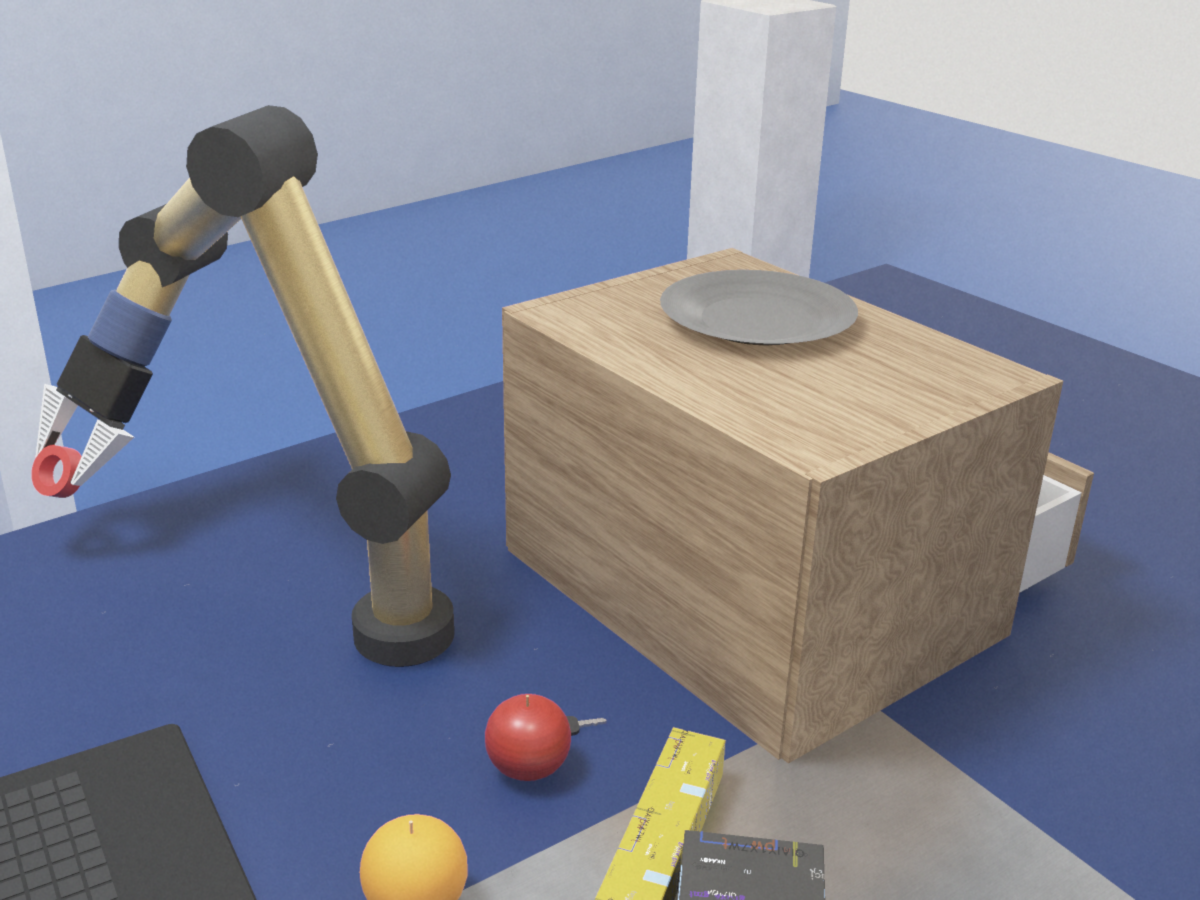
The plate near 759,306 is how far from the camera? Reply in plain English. Depth: 4.1 feet.
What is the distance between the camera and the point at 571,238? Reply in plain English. Approximately 14.0 feet.
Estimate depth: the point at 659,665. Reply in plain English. It's 3.9 feet away.
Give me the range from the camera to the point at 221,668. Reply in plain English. Depth: 3.9 feet.
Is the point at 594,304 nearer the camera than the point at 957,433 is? no
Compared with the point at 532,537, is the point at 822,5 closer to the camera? no
